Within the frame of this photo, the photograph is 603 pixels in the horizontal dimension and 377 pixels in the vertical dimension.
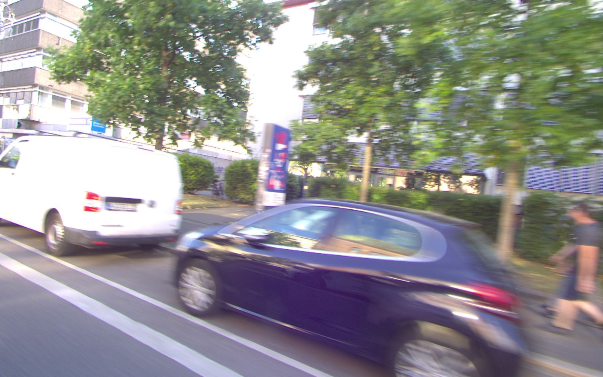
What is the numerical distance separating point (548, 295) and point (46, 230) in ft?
28.5

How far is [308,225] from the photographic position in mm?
4763

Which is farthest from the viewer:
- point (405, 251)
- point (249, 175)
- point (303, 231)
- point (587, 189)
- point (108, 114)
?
point (587, 189)

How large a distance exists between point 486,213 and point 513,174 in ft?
14.6

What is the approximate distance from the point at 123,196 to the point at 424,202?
10058 millimetres

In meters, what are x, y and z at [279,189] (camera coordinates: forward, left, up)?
(10.33, 0.69, -0.03)

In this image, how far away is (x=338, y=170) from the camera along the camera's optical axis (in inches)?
511

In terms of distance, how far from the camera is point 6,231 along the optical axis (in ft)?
22.2

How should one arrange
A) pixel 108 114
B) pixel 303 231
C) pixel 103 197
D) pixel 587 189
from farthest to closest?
pixel 587 189, pixel 108 114, pixel 103 197, pixel 303 231

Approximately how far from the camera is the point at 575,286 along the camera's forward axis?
14.6ft

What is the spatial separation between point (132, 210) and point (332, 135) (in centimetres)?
689

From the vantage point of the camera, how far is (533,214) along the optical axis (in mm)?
9820

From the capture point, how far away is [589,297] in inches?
178

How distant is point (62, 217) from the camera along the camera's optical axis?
17.0ft

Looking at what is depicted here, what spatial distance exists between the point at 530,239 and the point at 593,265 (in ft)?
17.8

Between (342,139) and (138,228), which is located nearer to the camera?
(138,228)

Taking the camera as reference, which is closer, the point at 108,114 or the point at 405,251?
the point at 405,251

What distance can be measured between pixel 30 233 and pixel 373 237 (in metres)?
6.97

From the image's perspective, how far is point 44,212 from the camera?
5529mm

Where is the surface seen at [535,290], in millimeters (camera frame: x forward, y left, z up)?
(6407, -4396, -1842)

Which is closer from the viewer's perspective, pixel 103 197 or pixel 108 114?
pixel 103 197

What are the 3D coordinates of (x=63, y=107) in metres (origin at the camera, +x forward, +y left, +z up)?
(33.82, 23.68, 7.78)

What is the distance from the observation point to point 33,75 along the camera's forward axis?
2810 cm
